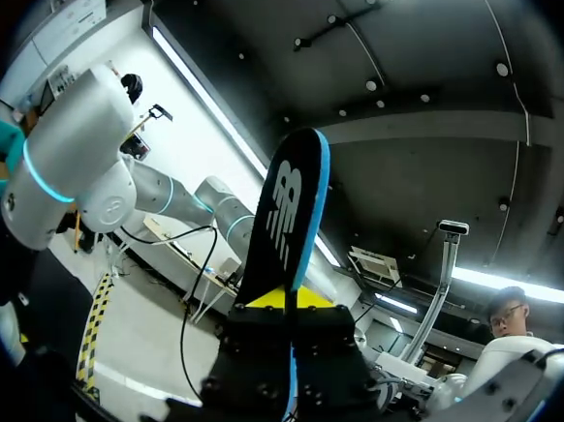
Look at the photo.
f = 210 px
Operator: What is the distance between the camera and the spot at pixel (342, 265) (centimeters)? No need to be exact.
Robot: Approximately 414 cm.
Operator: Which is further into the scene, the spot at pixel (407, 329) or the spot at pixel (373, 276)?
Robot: The spot at pixel (407, 329).
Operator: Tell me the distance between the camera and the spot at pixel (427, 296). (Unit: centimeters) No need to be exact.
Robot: Approximately 336 cm.
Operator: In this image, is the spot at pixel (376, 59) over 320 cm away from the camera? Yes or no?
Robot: No.
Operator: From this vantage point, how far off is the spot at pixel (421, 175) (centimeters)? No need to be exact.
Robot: Approximately 208 cm.
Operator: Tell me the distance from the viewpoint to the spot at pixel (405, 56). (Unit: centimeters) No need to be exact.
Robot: Approximately 116 cm.
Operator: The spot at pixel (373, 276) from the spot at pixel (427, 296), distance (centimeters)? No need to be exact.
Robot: Approximately 144 cm.
